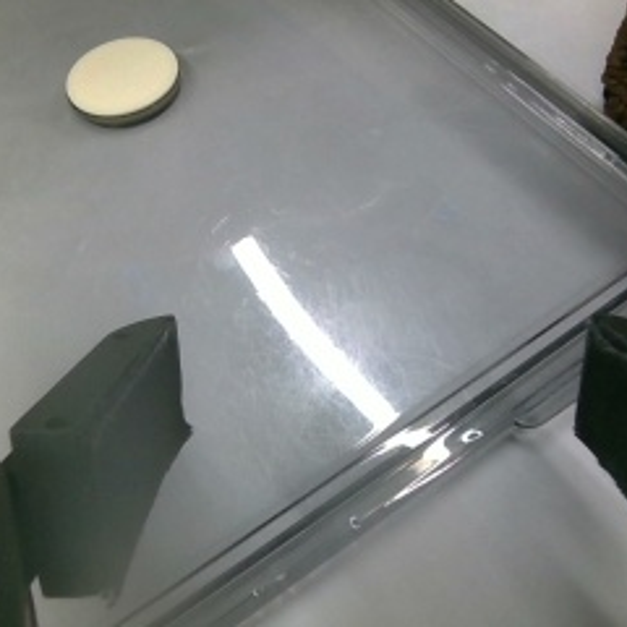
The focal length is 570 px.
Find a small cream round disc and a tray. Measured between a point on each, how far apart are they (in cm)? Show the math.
Small cream round disc: at (121, 79), depth ≈ 17.5 cm
Tray: at (380, 212), depth ≈ 14.9 cm
Offset across the image ≈ 9.0 cm
Depth offset = 17.5 - 14.9 = 2.6 cm
Straight-line distance = √(offset across the image² + depth offset²) = √(9.0² + 2.6²) = 9.4 cm
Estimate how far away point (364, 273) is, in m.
0.141
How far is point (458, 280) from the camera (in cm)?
13.7
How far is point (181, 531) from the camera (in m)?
0.115
